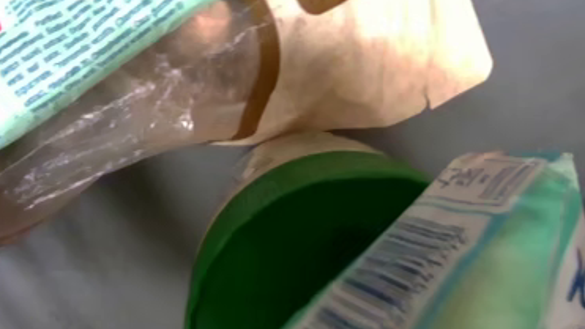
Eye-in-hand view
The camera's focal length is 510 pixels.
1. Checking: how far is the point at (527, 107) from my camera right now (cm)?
17.9 cm
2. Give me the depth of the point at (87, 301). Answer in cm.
17.8 cm
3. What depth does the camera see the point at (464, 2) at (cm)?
16.7 cm
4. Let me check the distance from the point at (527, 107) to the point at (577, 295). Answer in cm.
12.7 cm
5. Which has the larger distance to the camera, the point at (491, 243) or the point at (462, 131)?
the point at (462, 131)
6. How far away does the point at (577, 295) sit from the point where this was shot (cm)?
6.7 cm
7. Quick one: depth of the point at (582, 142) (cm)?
18.1 cm
